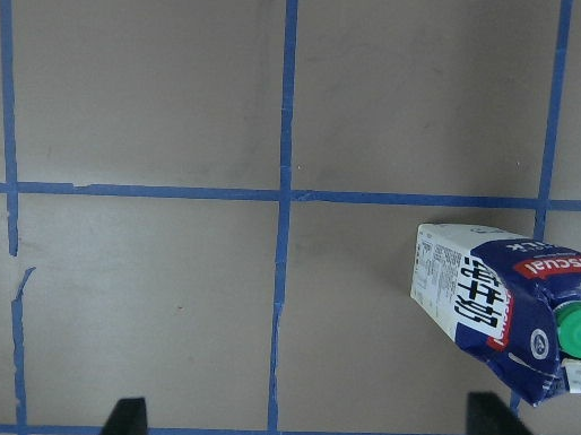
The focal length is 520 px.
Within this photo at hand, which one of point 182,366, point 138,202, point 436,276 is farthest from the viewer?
point 182,366

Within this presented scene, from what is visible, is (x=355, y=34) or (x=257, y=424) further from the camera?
(x=257, y=424)

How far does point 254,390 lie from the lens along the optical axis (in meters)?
0.510

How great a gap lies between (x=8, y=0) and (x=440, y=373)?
520 millimetres

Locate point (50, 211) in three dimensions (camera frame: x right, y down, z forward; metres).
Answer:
(-0.218, -0.005, 0.467)

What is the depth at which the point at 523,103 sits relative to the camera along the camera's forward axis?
18.68 inches

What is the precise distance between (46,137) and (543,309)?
41.0 cm

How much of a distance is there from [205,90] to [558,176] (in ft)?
1.087

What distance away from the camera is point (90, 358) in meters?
0.495

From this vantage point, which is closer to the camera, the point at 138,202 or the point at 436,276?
the point at 436,276

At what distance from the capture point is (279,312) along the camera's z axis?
19.56 inches

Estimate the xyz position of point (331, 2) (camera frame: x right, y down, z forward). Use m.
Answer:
(0.035, -0.184, 0.449)

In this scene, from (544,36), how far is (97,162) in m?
0.410

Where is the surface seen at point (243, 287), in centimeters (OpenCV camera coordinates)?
(-4.4, 6.6, 49.1)

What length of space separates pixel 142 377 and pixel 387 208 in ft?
0.932

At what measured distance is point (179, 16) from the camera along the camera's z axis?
1.453 feet

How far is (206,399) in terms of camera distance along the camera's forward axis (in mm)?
509

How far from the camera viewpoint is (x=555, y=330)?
30.6cm

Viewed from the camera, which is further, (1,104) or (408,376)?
(408,376)

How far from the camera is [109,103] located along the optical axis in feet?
1.484

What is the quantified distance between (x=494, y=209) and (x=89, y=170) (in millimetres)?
371

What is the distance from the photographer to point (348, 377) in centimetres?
51.3

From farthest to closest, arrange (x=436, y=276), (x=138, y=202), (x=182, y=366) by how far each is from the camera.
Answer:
(x=182, y=366) > (x=138, y=202) > (x=436, y=276)
